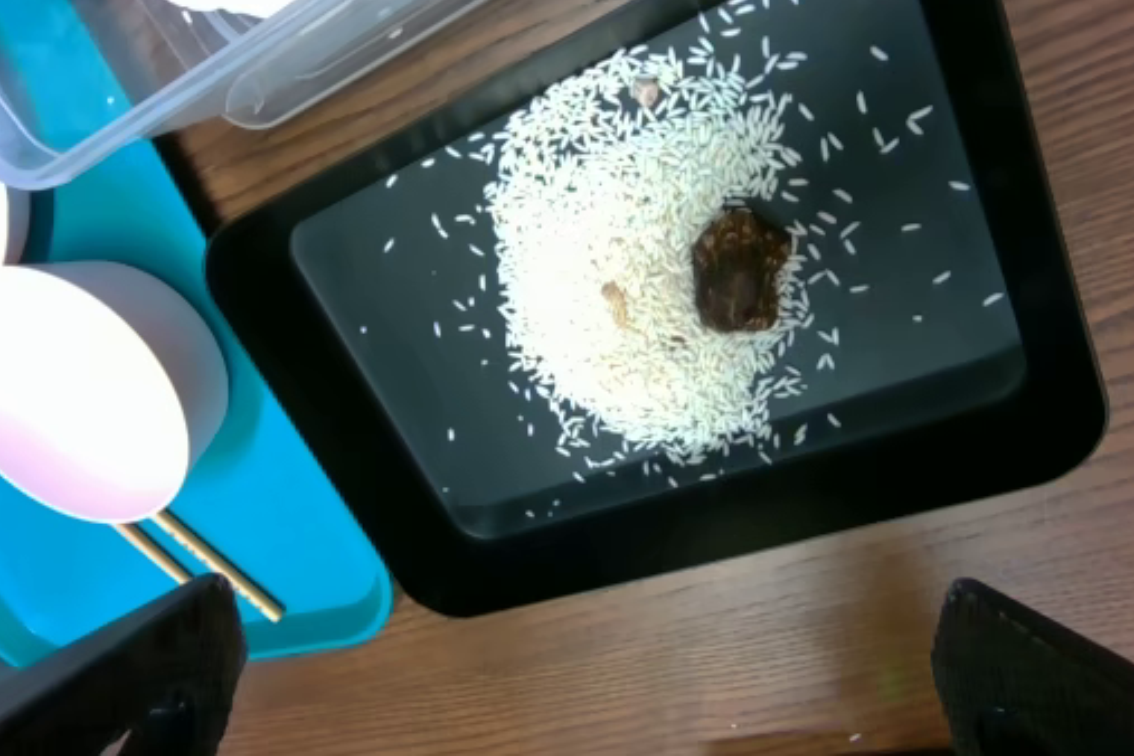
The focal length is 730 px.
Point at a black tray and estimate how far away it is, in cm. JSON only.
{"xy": [960, 394], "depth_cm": 26.6}
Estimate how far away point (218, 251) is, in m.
0.262
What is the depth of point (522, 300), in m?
0.286
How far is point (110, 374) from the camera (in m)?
0.319
